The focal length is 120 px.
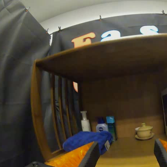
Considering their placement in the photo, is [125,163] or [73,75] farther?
[73,75]

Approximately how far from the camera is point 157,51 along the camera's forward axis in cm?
35.3

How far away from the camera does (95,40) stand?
5.133ft

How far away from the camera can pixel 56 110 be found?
484 mm

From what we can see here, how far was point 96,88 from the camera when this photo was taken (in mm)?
673

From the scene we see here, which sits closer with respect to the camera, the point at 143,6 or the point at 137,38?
the point at 137,38

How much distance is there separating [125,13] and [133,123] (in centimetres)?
203.1

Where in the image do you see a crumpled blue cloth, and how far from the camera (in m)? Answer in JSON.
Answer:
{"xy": [88, 139], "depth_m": 0.393}

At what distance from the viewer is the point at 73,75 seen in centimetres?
59.7

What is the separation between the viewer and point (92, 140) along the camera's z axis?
380 mm

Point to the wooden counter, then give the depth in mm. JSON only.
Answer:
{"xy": [126, 163], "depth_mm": 245}

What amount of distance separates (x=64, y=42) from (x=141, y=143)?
6.006 ft

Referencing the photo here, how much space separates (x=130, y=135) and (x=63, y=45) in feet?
5.58

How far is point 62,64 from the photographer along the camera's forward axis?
47.9 cm

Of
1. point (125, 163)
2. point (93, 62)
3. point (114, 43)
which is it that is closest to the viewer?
point (125, 163)

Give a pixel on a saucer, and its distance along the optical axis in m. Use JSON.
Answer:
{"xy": [146, 138], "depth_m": 0.406}

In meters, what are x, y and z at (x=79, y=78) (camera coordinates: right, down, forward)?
(-0.022, -0.030, 0.650)

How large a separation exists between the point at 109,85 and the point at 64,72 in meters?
0.26

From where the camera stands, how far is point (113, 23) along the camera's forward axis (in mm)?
1542

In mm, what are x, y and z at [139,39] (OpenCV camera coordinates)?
(150, -152, 298)
